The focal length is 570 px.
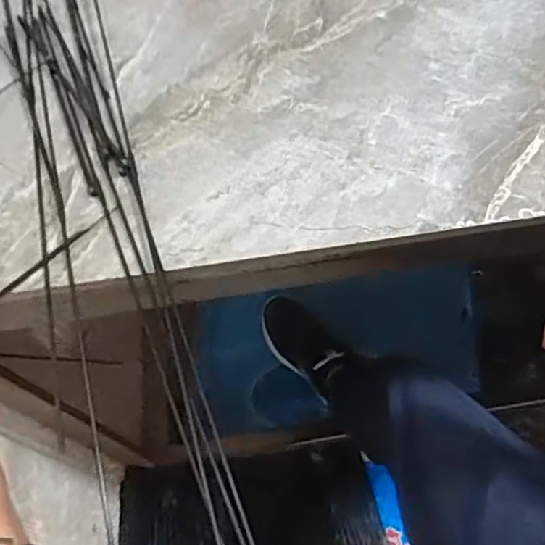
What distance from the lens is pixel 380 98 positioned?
468 millimetres

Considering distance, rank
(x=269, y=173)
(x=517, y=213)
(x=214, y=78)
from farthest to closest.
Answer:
1. (x=214, y=78)
2. (x=269, y=173)
3. (x=517, y=213)

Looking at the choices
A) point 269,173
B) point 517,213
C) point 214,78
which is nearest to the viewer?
point 517,213

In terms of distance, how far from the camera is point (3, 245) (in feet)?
1.436

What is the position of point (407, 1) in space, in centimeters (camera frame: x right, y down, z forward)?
(12.8, -25.0, 52.4)

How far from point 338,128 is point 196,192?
123mm

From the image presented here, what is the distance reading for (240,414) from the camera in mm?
1073

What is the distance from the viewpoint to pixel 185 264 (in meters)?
0.412

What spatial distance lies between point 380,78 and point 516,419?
31.27 inches

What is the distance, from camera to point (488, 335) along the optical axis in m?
1.084

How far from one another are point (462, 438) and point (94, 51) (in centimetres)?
48.5

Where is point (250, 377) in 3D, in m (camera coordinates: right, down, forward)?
(-0.035, 0.202, 1.106)

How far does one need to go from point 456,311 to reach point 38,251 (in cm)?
84.0

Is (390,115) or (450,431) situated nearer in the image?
(390,115)

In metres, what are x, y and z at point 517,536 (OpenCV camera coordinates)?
(0.212, 0.228, 0.461)

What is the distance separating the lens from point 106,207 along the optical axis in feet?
1.452

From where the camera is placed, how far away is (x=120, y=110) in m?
0.490

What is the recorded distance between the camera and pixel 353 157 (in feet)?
1.449

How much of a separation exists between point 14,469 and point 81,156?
36.5 centimetres

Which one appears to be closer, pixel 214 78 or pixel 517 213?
pixel 517 213

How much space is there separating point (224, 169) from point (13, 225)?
15.5 cm

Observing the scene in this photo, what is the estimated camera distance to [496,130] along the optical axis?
1.438 ft
